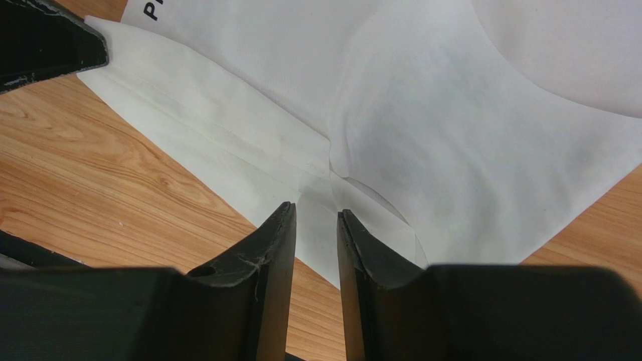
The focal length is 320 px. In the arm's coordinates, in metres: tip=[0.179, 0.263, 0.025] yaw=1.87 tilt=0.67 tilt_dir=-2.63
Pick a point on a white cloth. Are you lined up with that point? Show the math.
White cloth: at (473, 158)
Spot straight below the gripper: (320, 207)
Error right in the picture: about 0.071 m
Error up in the picture: about 0.026 m
Picture right, in the arm's axes = (cos(yaw), sin(yaw)) = (cos(1.87), sin(1.87)) = (-0.295, 0.956)
Picture up, in the arm's axes = (-sin(yaw), cos(yaw)) = (-0.956, -0.295)
Move = error right * picture right + error up * picture up = 0.071 * (-0.295, 0.956) + 0.026 * (-0.956, -0.295) = (-0.046, 0.060) m
New position = tip + move = (0.179, 0.263) + (-0.046, 0.060) = (0.133, 0.323) m
Distance to move = sqrt((-0.046)^2 + 0.060^2) = 0.076 m
Lined up (within 0.02 m)? 0.076 >= 0.02, so no
